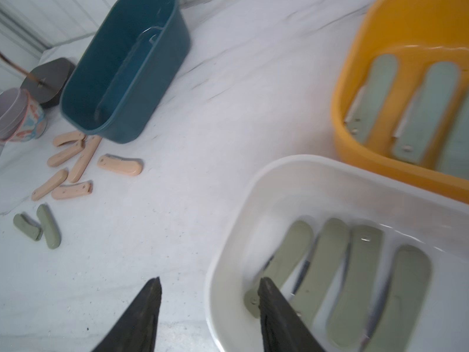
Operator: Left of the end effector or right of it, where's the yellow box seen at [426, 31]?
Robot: right
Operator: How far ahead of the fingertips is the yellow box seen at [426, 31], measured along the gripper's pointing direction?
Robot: 16 centimeters
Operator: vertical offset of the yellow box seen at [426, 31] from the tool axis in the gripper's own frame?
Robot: up by 12 centimeters
